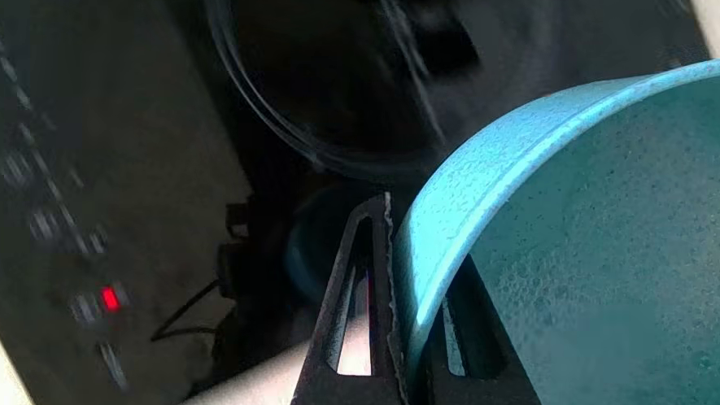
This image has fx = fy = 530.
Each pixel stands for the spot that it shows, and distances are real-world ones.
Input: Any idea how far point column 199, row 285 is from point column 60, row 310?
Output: 68 millimeters
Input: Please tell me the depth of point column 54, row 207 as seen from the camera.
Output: 254 millimeters
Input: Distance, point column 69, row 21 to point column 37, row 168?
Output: 76 millimeters
